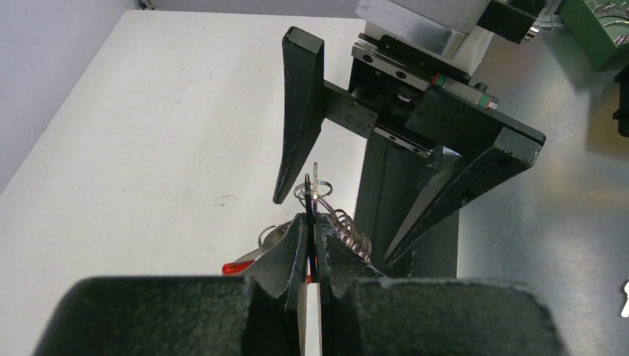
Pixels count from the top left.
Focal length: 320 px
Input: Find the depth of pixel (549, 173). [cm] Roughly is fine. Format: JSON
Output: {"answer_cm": 54}
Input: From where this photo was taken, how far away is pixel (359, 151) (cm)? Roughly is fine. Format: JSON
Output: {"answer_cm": 59}
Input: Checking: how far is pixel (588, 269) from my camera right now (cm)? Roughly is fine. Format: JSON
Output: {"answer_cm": 47}
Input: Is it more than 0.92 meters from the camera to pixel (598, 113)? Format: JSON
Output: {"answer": false}
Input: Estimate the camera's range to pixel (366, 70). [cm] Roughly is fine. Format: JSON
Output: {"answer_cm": 19}
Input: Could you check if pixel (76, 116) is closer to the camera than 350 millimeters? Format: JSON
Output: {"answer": false}
